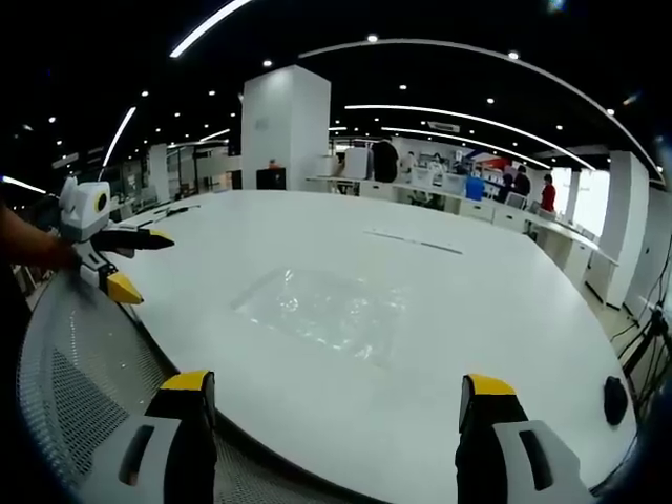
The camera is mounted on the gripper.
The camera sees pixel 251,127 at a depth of 2.40 meters.
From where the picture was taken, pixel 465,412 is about 0.07 meters away.
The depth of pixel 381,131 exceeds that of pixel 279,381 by 4.65 meters.
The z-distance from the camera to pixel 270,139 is 2.38 meters.
